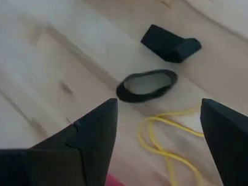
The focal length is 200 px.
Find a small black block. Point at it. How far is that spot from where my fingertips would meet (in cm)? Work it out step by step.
Where the fingertips would meet: pixel (163, 109), depth ~ 10.9 cm
Small black block: pixel (170, 43), depth ~ 17.5 cm
Forward = object depth - fingertip depth = 17.5 - 10.9 = 6.6 cm
Right of the fingertips ~ 1.3 cm
Down from the fingertips ~ -4.6 cm
Straight-line distance = sqrt(forward**2 + right**2 + down**2) = sqrt(6.6**2 + 1.3**2 + (-4.6)**2) = 8.1 cm
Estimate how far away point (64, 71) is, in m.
0.231
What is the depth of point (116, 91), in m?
0.207
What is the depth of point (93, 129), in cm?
7.0
